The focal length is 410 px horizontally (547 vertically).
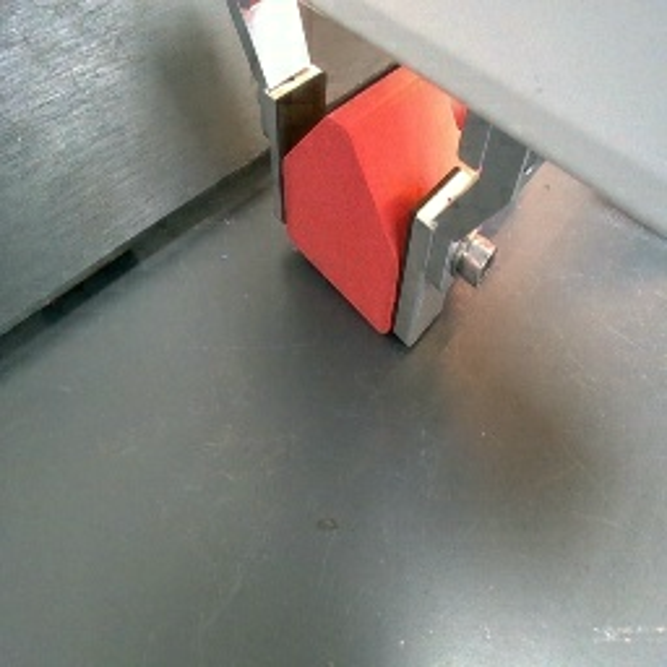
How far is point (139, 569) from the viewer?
10.5cm

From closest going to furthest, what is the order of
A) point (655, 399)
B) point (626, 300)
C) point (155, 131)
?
point (655, 399), point (626, 300), point (155, 131)

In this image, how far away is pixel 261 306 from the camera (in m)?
0.151

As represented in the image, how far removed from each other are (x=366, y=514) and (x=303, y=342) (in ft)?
0.165

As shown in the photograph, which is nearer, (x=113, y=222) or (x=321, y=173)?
(x=321, y=173)

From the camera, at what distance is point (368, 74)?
216 mm

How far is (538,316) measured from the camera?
14.0 cm

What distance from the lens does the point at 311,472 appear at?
0.116 meters

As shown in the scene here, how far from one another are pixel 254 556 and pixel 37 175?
130 millimetres

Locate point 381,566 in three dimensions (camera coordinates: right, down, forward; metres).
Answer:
(0.014, 0.043, 0.102)

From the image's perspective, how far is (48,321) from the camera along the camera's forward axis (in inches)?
6.04

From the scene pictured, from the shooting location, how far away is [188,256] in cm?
16.8

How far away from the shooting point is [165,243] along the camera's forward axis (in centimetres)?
17.3

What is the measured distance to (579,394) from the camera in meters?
0.123

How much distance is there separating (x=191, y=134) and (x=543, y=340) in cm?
15.0

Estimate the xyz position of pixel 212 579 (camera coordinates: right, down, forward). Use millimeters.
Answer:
(-29, 46, 103)

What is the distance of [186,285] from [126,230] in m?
0.029

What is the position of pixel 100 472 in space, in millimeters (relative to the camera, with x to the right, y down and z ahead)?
(-67, 30, 120)

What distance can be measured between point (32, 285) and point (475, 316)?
6.23 inches

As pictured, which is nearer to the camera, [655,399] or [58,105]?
[655,399]

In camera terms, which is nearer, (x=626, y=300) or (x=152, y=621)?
(x=152, y=621)

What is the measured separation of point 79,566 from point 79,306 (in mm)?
80

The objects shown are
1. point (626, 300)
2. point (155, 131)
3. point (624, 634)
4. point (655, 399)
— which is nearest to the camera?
point (624, 634)
